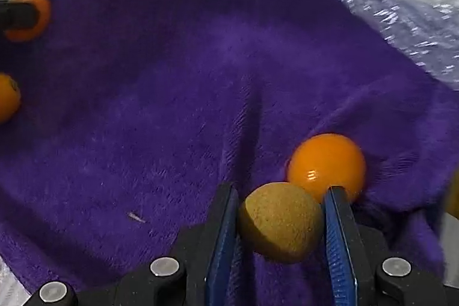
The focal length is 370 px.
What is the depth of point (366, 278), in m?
0.07
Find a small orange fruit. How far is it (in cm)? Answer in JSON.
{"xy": [328, 165], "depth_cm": 14.3}
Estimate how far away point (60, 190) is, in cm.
16.6
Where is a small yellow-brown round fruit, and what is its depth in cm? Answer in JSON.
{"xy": [281, 223], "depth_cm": 11.0}
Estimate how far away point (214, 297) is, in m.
0.07
